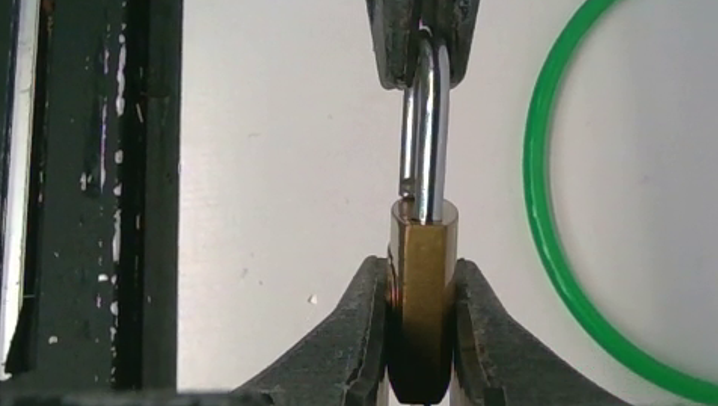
Q: Would the point at (23,24) be more than 0.88 m from the camera in this shot?
A: no
Q: Would the point at (210,270) be more than 0.2 m from the camera in this shot?
A: yes
Q: Would the point at (297,236) be more than 0.2 m from the camera in this shot?
A: yes
Q: Would the point at (487,2) be more than 0.9 m from the camera in this shot?
A: no
Q: Would the point at (106,301) be more than 0.8 m from the camera in this shot?
A: no
Q: Would the point at (575,391) be more than 0.058 m from the camera in this shot?
A: yes
Q: how about the point at (620,332), is it farther than 0.6 m from the camera
A: no
